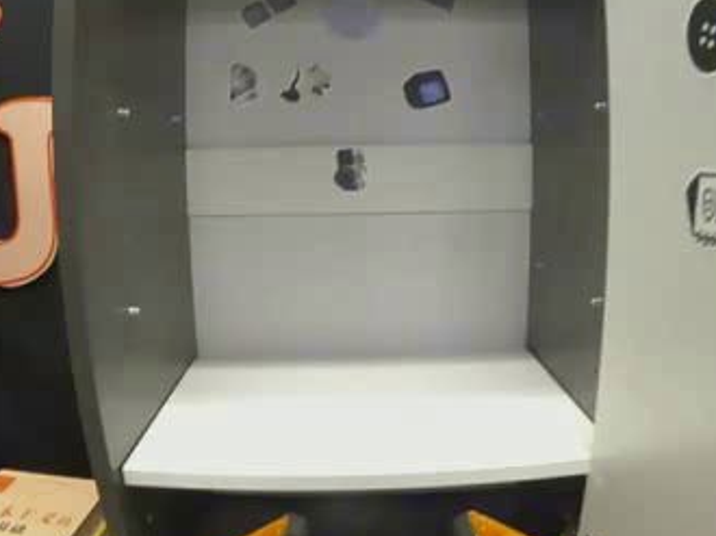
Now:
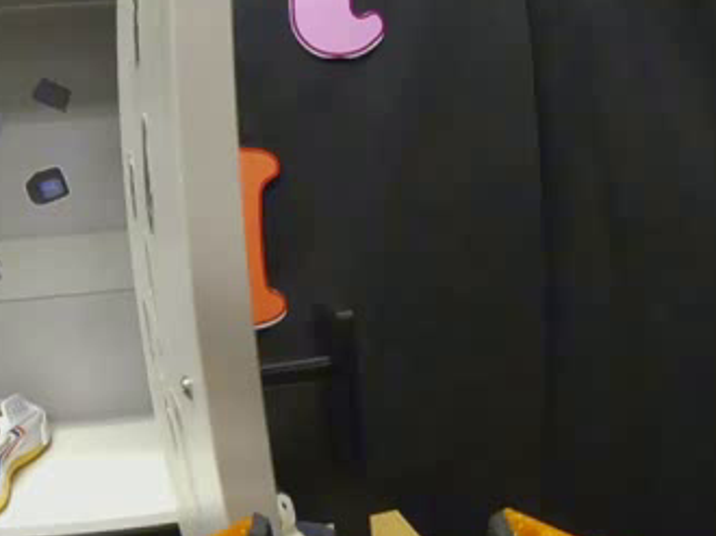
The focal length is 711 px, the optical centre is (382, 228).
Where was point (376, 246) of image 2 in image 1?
out of view
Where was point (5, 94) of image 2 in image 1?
out of view
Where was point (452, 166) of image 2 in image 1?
out of view
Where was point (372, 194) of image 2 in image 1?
out of view
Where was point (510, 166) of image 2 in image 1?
out of view
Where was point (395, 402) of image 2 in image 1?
hidden
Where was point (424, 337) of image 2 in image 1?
out of view
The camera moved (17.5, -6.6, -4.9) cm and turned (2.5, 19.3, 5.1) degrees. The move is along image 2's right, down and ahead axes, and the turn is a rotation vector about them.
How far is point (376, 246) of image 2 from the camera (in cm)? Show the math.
Same point in image 1: out of view, so can't triangulate
Estimated depth ≈ 121.1 cm
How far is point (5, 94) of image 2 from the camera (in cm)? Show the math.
Same point in image 1: out of view, so can't triangulate
Estimated depth ≈ 71.3 cm
